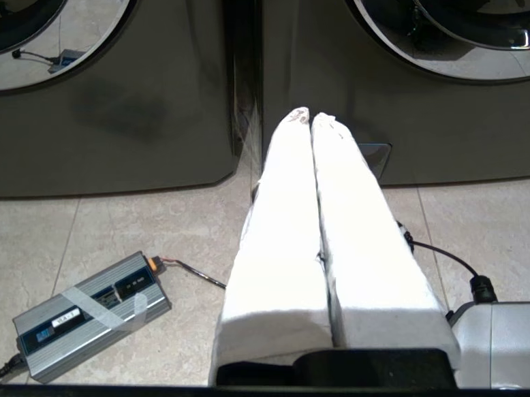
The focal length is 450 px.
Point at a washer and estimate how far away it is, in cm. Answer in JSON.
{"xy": [451, 13], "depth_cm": 57.5}
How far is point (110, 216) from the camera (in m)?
0.842
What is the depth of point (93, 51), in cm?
59.0
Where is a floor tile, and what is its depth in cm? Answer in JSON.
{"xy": [516, 225], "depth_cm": 84.9}
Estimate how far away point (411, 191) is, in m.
0.891
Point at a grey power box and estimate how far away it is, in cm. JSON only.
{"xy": [80, 321], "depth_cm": 67.2}
